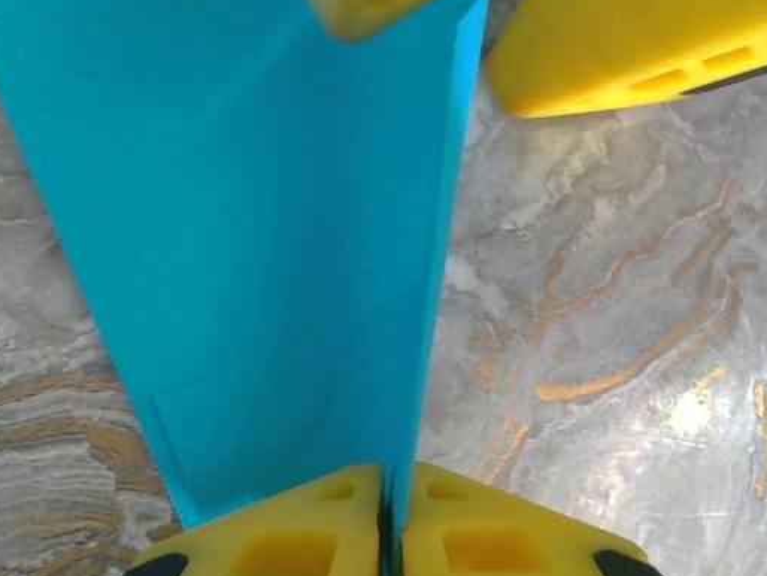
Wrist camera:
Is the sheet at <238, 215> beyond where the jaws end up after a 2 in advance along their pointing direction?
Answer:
No.
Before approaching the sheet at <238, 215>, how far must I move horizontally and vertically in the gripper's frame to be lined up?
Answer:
Left 1.1 in / up 1.4 in.
